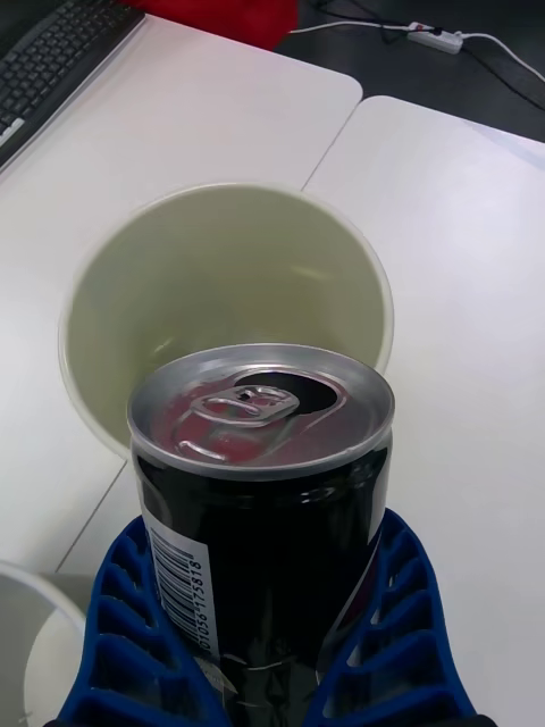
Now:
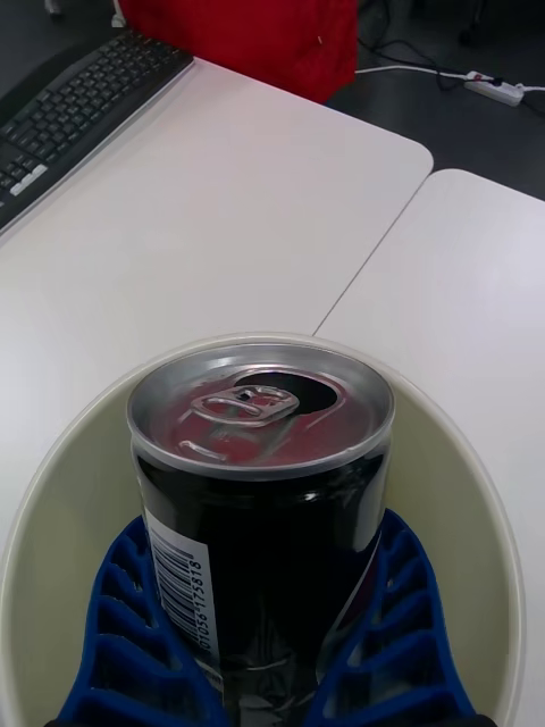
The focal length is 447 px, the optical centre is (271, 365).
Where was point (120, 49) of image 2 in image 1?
[76, 9]
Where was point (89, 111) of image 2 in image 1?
[55, 68]
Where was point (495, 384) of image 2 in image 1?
[418, 262]
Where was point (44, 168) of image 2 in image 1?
[22, 122]
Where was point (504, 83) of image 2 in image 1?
[444, 32]
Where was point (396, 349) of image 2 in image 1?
hidden
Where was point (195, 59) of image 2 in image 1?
[147, 16]
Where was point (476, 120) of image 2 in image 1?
[420, 70]
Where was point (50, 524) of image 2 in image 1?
[86, 321]
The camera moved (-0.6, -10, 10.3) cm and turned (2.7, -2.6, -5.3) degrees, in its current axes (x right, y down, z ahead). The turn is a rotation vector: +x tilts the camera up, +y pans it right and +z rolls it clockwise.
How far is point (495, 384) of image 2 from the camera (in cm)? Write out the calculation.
In image 1: (418, 262)
Lens distortion: small
Corrected for the turn = (418, 262) rotated by (-2.7, 2.6, 5.3) degrees = (447, 297)
Disparity in y = 297 - 384 = -87 px
Pixels from centre = 297 - 365 = -68 px
Depth = (focal length * move down - pixels from centre * move ahead) / disparity = (447 * (-10) - (-68) * 10.3) / (-87) = (-4470 - (-700.4)) / (-87) = -3769.6 / (-87) = 43.3 cm
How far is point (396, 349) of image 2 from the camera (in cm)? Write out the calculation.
In image 1: hidden, so can't triangulate
Depth by eye ~ 45.8 cm
